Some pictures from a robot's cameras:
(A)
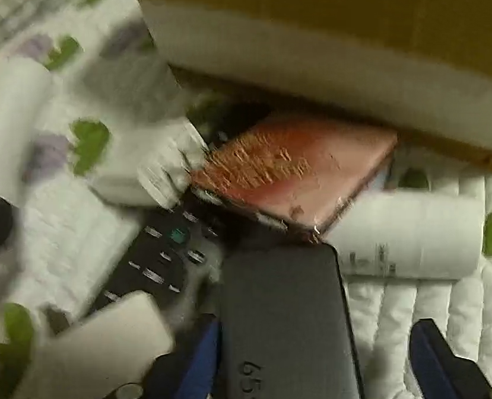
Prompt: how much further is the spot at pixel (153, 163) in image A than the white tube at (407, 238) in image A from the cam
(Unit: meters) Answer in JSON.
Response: {"value_m": 0.030}

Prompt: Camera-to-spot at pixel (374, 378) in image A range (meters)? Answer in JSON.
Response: {"value_m": 0.116}

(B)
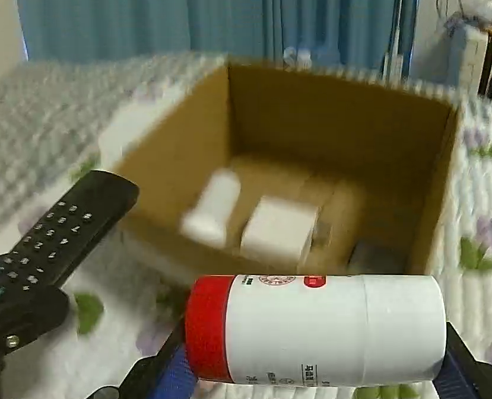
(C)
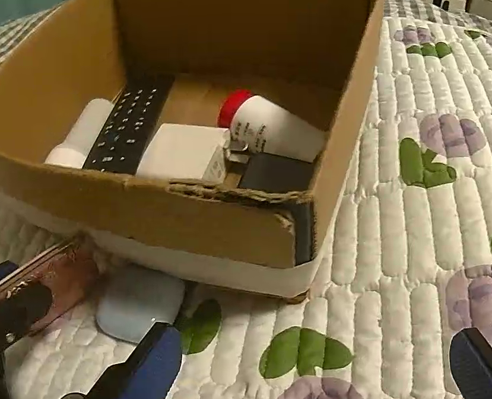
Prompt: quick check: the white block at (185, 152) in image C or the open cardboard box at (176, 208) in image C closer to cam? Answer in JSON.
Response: {"value": "open cardboard box"}

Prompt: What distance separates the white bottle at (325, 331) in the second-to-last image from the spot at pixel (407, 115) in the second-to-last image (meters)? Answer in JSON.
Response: {"value_m": 0.250}

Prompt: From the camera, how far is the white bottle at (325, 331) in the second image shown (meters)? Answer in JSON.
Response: {"value_m": 0.091}

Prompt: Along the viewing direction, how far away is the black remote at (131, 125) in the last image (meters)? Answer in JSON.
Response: {"value_m": 0.240}

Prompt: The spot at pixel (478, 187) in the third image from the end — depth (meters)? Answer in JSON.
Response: {"value_m": 0.157}

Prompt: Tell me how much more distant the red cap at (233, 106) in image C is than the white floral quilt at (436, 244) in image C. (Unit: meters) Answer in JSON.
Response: {"value_m": 0.065}

